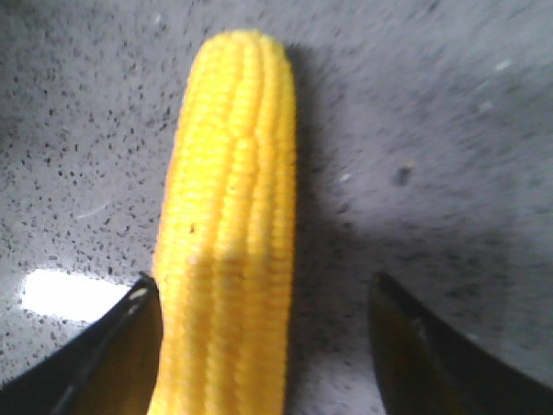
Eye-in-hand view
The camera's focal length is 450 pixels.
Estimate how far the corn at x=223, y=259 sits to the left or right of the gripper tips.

It's 1.2 centimeters to the left.

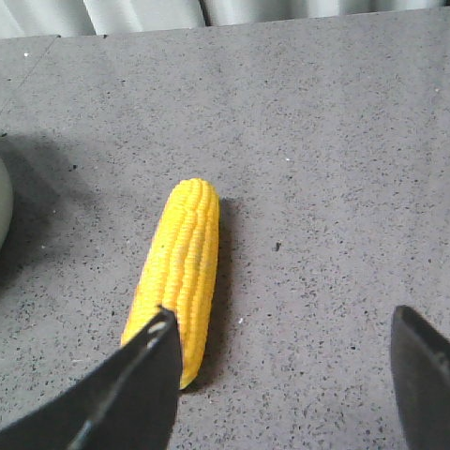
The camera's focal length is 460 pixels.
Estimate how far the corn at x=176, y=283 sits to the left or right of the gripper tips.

It's 6.4 centimeters to the left.

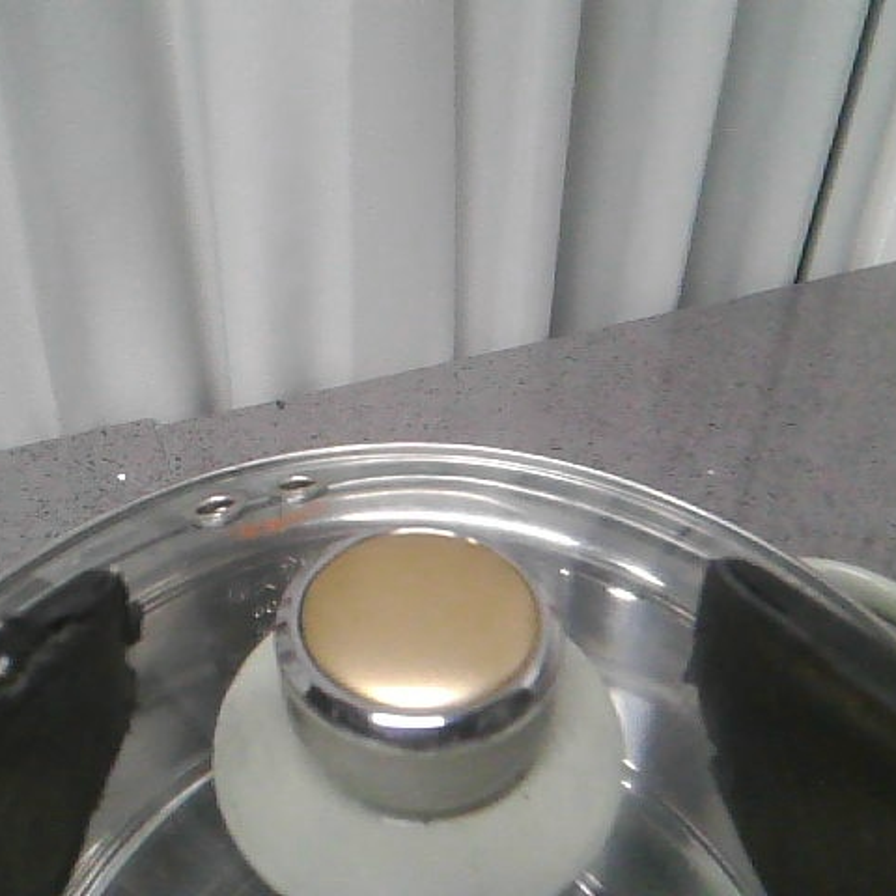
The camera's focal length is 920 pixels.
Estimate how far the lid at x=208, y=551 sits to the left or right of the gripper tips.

It's 5.4 centimeters to the left.

